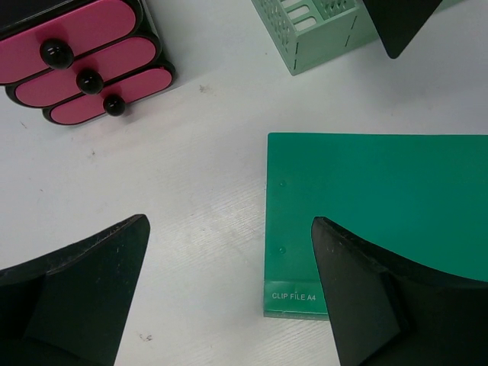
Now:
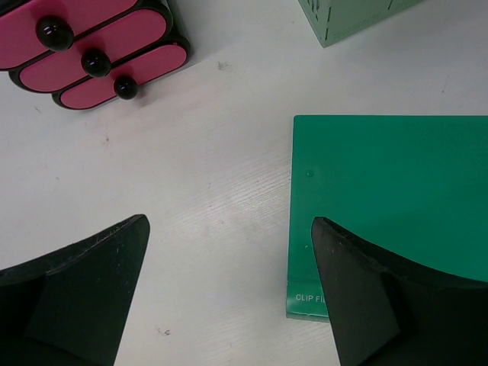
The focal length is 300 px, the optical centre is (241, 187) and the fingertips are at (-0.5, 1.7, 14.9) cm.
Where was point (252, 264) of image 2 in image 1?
[231, 267]
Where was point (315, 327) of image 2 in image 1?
[290, 324]
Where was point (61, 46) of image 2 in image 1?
[61, 65]
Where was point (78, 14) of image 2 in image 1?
[78, 39]
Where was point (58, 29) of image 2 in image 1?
[60, 50]
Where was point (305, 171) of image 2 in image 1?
[279, 181]
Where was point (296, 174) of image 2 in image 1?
[270, 184]
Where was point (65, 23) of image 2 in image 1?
[67, 45]
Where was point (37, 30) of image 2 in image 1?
[41, 50]
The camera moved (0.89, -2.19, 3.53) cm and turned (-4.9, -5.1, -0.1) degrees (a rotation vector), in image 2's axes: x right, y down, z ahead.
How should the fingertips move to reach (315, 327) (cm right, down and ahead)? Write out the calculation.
In image 1: (290, 324)
Lens distortion: small
Corrected for the turn = (290, 324) rotated by (4.9, 5.1, 0.1) degrees = (315, 296)
Shift in y = 296 − 327 = -31 px
Pixels from centre = 296 − 187 = 109 px
Depth = (focal length × move down − pixels from centre × move ahead) / shift = (300 × (-2.19) − 109 × 3.53) / (-31) = (-657 − 384.77) / (-31) = -1041.77 / (-31) = 33.6 cm
Right of the camera ≈ 8.4 cm
Down from the camera ≈ 15.8 cm
From the fingertips = (right, down, depth) − fingertips = (8.4, 15.8, 33.6) − (-0.5, 1.7, 14.9) = (8.9, 14.1, 18.7) cm
Is that point where the fingertips would close? no
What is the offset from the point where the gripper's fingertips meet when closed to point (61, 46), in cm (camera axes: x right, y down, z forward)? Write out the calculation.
In image 1: (61, 65)
Lens distortion: small
Corrected for the turn = (61, 65) rotated by (4.9, 5.1, 0.1) degrees = (90, 40)
Shift in x = 90 − 61 = 29 px
Pixels from centre = 90 − 241 = -151 px
Depth = (focal length × move right − pixels from centre × move ahead) / shift = (300 × 0.89 − (-151) × 3.53) / 29 = (267 − (-533.03)) / 29 = 800.03 / 29 = 27.6 cm
Right of the camera ≈ -16.8 cm
Down from the camera ≈ -13.2 cm
From the fingertips = (right, down, depth) − fingertips = (-16.8, -13.2, 27.6) − (-0.5, 1.7, 14.9) = (-16.3, -14.9, 12.7) cm
Is that point where the fingertips would close? no
